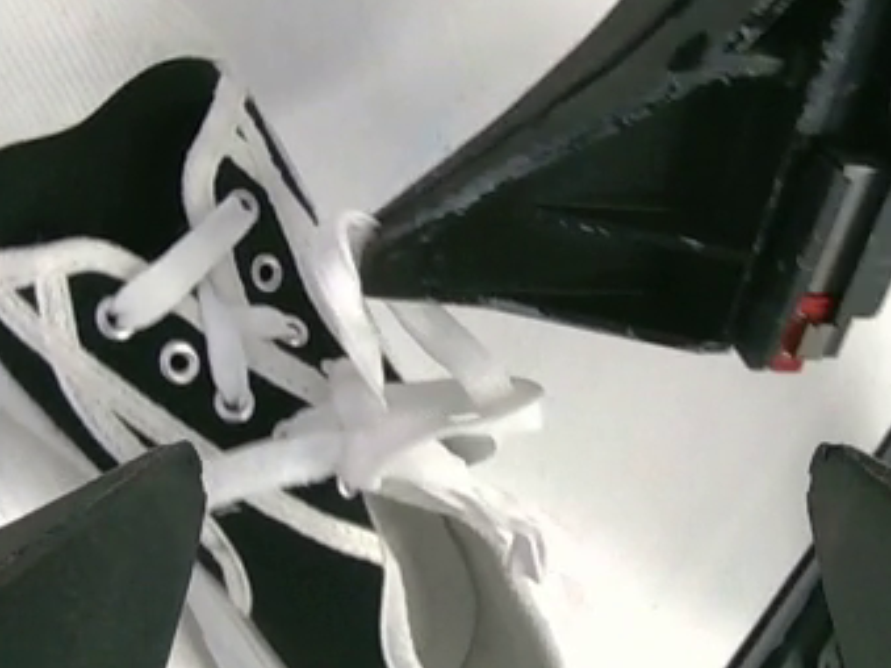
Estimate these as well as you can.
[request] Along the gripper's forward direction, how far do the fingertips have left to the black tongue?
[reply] 8.2cm
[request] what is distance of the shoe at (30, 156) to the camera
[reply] 20.4cm
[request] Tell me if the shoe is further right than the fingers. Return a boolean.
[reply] False
